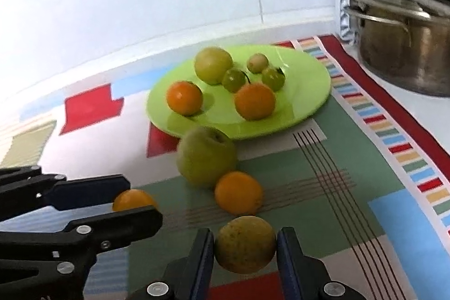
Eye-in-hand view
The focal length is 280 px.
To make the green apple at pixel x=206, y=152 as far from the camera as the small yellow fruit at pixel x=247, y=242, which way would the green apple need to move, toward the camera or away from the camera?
toward the camera
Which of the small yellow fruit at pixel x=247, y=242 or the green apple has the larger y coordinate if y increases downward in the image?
the small yellow fruit
